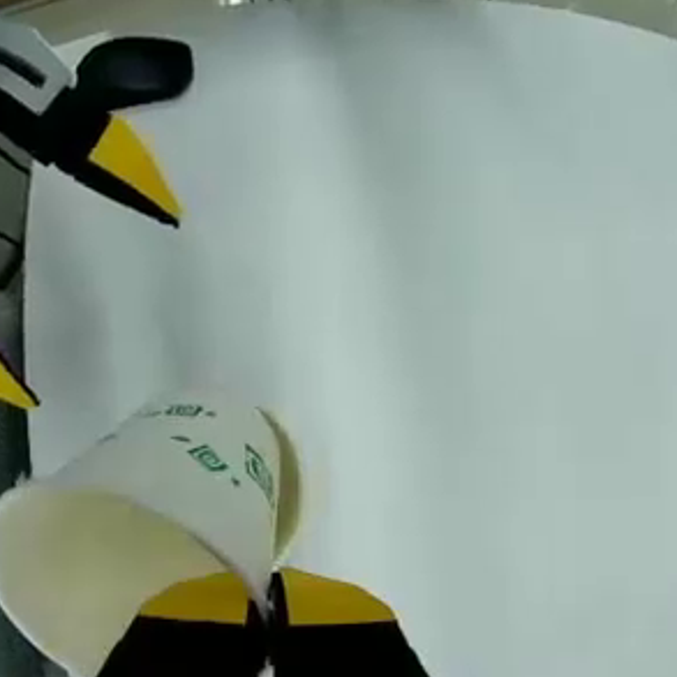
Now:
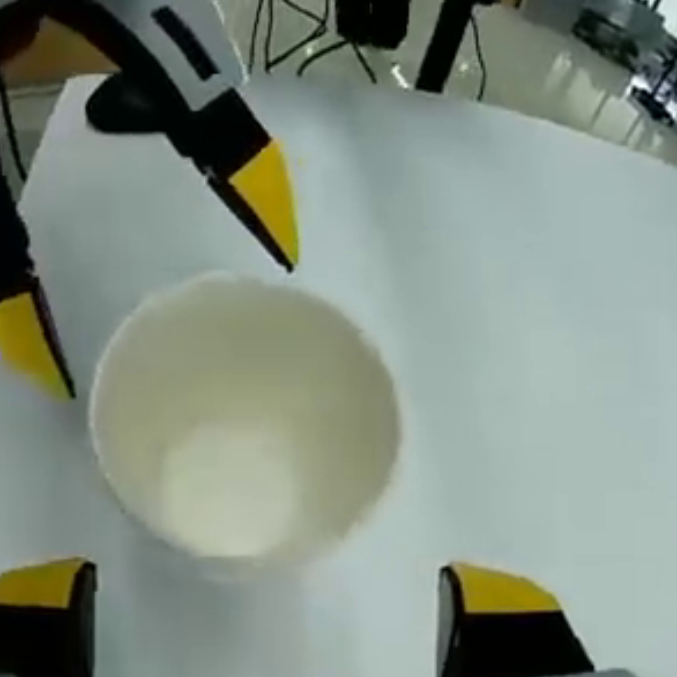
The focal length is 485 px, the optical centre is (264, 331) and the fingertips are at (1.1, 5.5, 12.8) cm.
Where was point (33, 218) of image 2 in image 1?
[31, 215]
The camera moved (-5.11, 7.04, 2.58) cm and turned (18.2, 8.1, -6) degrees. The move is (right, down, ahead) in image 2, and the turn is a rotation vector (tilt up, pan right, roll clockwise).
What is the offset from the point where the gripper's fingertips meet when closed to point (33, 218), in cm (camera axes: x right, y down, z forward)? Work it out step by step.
Match in image 1: (31, 215)
Lens distortion: noticeable, but triangulation still works here
Without the rotation = (31, 215) rotated by (-18.2, -8.1, 6) degrees = (-44, 340)
Shift in y = 340 − 218 = 122 px
Pixels from centre = 340 − 331 = 9 px
Depth = (focal length × move down − pixels from centre × move ahead) ÷ shift = (485 × 7.04 − 9 × 2.58) ÷ 122 = (3414.4 − 23.22) ÷ 122 = 3391.18 ÷ 122 = 27.8 cm
Right of the camera ≈ -14.7 cm
Down from the camera ≈ -7.2 cm
Offset = (right, down, depth) − fingertips = (-14.7, -7.2, 27.8) − (1.1, 5.5, 12.8) = (-15.8, -12.7, 15.0) cm
Is that point where the fingertips would close? no
